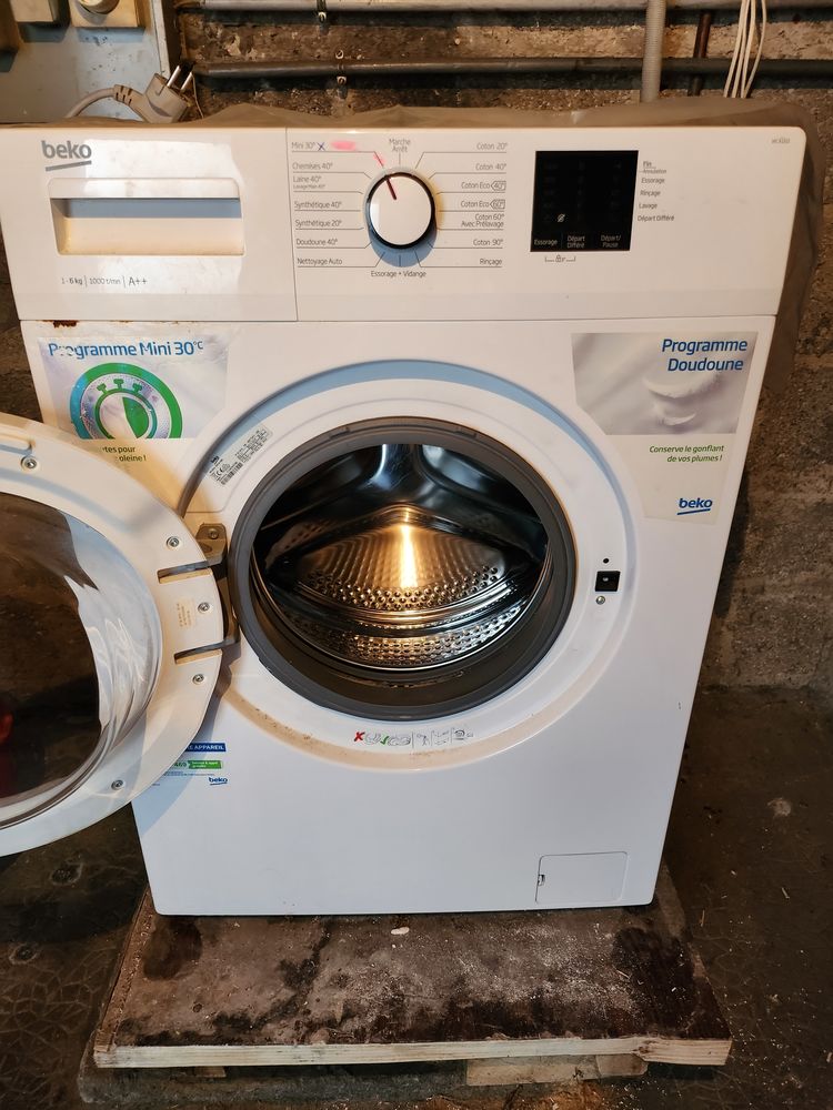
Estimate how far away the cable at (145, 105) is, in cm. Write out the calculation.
Edge pixels: (66, 119), (194, 80)
Physical size ~ 11.8 cm
Size in pixels = sqrt((194 - 66)**2 + (119 - 80)**2) = 134 px
Focal length ~ 770 px
Distance = focal length * physical size / size in pixels = 770 * 11.8 / 134 = 67.8 cm
